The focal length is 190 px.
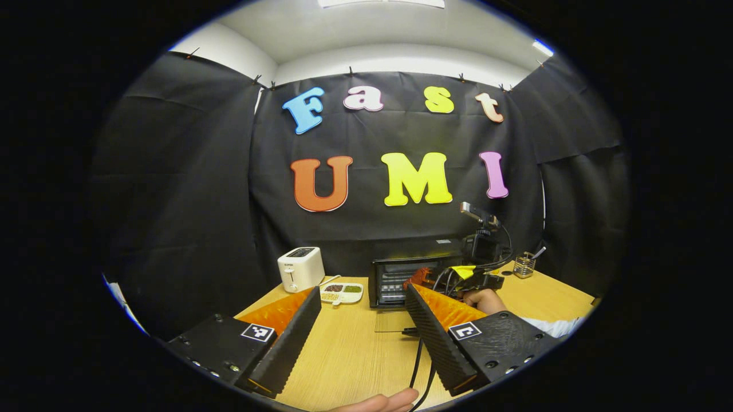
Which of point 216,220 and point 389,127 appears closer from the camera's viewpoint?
point 216,220

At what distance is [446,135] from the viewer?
0.844m

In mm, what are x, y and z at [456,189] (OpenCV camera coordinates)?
(464, -112, 834)

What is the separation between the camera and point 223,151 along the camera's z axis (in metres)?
0.606

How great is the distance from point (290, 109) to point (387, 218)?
2.859 ft

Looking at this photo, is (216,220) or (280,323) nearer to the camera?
(280,323)

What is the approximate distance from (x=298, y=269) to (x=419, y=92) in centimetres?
118.5

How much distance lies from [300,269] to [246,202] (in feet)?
1.554

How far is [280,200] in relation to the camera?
824mm

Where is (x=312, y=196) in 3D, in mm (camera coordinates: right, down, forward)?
(-245, -68, 836)

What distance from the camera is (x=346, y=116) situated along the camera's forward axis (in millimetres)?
843

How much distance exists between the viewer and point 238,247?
2.222 feet

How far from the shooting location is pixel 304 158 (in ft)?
2.769

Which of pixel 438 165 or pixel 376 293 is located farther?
pixel 438 165

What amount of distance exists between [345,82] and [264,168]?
0.747 metres

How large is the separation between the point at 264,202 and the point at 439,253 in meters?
0.798

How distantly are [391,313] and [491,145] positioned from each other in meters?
1.067

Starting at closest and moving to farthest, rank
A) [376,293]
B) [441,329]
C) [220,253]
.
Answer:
[441,329] → [376,293] → [220,253]

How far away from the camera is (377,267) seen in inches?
18.19

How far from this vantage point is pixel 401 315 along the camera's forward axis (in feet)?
1.442

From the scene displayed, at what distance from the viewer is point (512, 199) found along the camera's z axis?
77.3 centimetres

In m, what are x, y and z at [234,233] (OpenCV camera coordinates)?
(-0.583, 0.122, 0.667)

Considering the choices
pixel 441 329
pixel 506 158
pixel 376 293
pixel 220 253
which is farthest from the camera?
pixel 506 158
